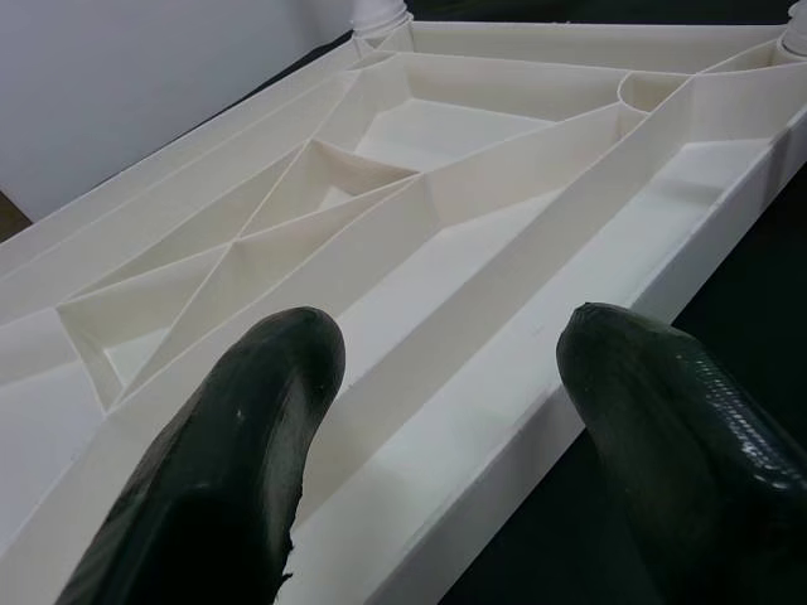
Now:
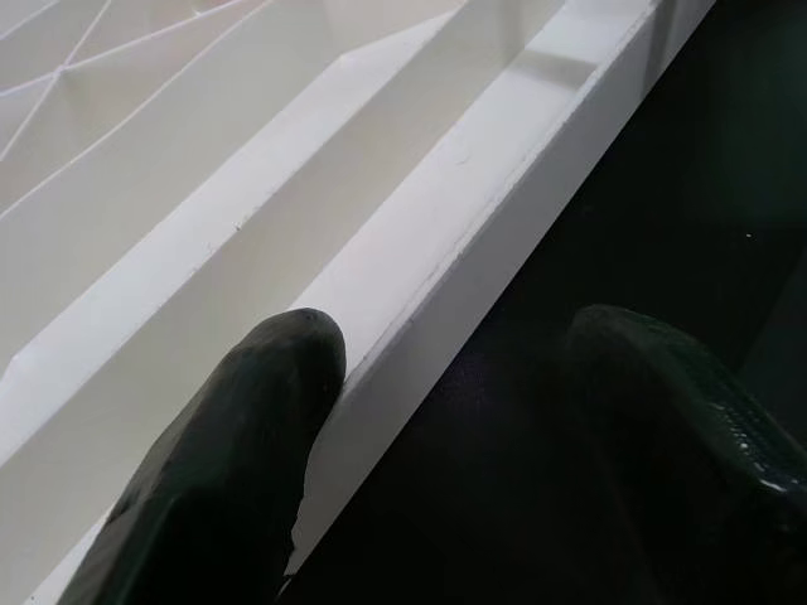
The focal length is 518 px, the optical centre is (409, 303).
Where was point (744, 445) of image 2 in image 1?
on the gripper
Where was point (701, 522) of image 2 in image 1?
on the gripper
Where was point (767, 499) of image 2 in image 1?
on the gripper
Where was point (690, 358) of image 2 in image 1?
on the gripper
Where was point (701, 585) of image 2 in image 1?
on the gripper
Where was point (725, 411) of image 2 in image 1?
on the gripper
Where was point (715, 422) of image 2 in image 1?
on the gripper
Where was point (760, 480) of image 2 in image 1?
on the gripper
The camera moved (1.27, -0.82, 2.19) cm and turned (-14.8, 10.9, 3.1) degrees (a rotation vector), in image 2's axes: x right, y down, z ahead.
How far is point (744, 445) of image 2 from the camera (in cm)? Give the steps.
Match in image 1: it moves with the camera, so can't triangulate
Depth: about 5.8 cm
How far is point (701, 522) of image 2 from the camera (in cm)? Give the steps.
Match in image 1: it moves with the camera, so can't triangulate
Depth: about 6.2 cm
